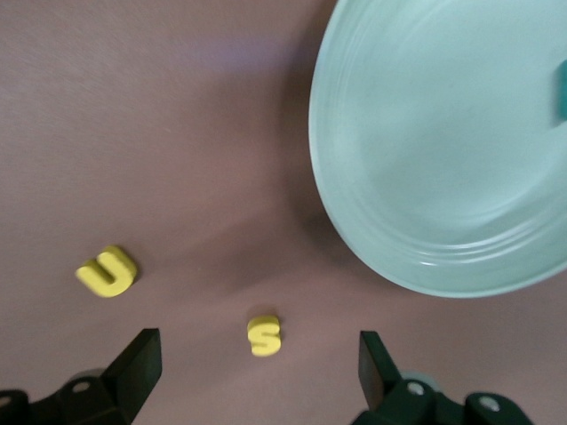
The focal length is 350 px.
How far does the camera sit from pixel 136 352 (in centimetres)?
12.8

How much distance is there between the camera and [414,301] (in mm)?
224

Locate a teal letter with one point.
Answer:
(562,92)

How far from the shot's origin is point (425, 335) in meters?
0.236

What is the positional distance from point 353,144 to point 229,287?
0.108 metres

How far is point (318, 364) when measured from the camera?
9.21 inches

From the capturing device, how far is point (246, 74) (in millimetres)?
163

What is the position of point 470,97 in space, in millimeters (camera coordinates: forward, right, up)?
(175, 96, 59)

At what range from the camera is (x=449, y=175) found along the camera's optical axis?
7.44 inches

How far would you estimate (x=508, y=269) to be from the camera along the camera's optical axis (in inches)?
7.95

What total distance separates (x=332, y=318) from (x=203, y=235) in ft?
0.325

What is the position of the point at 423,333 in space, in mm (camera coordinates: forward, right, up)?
(235, 97, -84)

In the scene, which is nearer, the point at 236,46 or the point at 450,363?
the point at 236,46

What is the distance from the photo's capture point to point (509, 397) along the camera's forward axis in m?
0.271

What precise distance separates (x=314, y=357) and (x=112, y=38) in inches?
8.47

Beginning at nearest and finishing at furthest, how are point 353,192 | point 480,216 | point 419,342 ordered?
1. point 353,192
2. point 480,216
3. point 419,342

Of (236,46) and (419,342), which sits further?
(419,342)

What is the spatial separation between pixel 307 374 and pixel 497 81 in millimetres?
211
